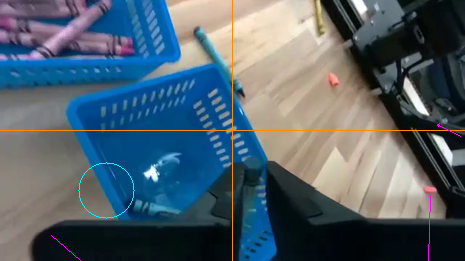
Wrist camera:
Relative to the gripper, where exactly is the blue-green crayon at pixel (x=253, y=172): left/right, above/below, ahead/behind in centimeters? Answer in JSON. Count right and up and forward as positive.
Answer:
{"right_cm": -0.2, "up_cm": 0.6, "forward_cm": -1.0}
